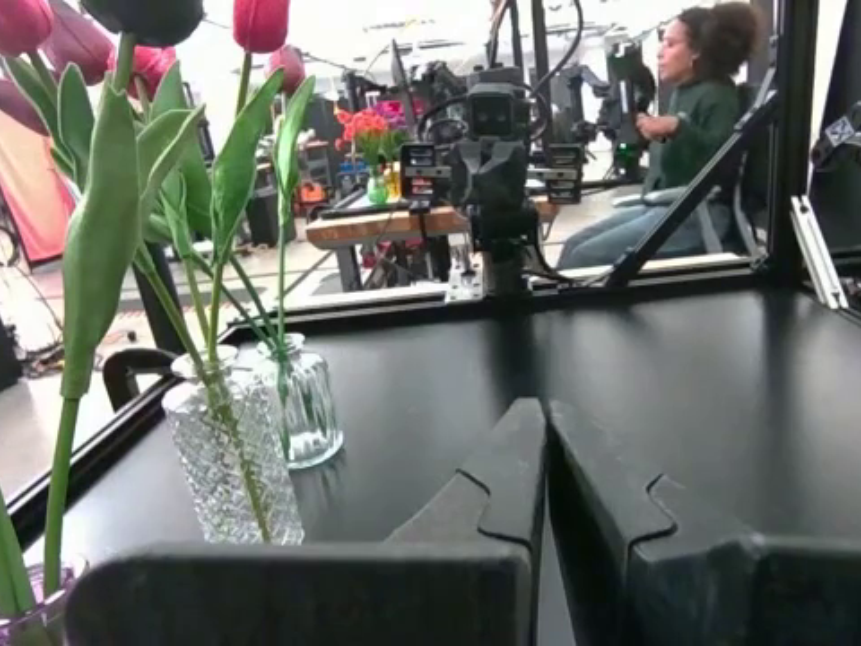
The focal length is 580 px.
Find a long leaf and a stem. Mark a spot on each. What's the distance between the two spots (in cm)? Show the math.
Long leaf: at (234, 169), depth ~ 29.2 cm
Stem: at (70, 404), depth ~ 17.3 cm
Gap in the image plane ~ 10.3 cm
Depth gap = 29.2 - 17.3 = 11.9 cm
Straight-line distance = sqrt(gap in the image plane**2 + depth gap**2) = sqrt(10.3**2 + 11.9**2) = 15.7 cm
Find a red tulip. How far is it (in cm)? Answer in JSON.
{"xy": [11, 38], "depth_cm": 21.7}
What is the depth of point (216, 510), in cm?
33.6
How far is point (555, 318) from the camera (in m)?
0.713
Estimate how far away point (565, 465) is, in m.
0.084
